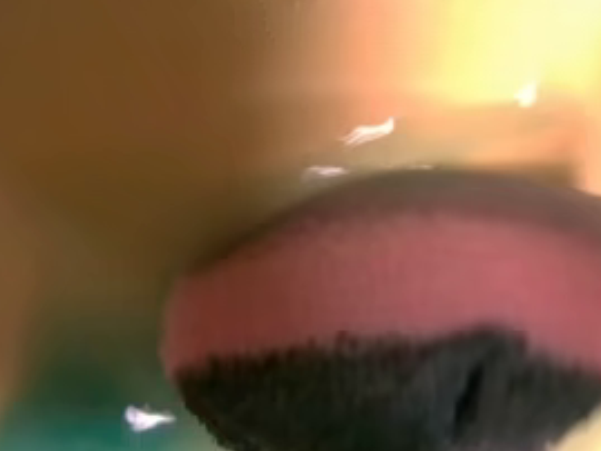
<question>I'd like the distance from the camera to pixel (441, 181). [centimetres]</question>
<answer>9.7</answer>
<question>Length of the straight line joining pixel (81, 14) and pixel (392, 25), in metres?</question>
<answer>0.037</answer>
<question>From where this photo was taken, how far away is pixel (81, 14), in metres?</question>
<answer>0.087</answer>
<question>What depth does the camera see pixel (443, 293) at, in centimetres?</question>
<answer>9.6</answer>
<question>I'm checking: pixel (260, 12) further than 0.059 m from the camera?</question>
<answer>Yes.</answer>
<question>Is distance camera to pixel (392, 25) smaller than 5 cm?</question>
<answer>No.</answer>
